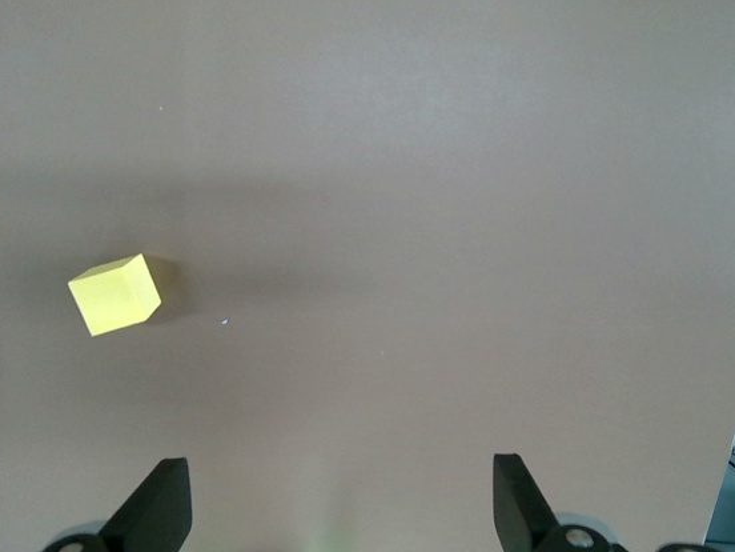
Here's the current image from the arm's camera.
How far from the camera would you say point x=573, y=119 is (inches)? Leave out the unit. 23.2
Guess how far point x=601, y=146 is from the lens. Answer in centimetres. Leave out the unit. 60.0
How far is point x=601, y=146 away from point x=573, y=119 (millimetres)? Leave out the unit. 48
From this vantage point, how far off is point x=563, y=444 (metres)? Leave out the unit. 0.709
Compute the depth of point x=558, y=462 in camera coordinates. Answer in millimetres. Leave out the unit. 717
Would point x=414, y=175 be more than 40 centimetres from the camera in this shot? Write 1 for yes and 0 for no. 1
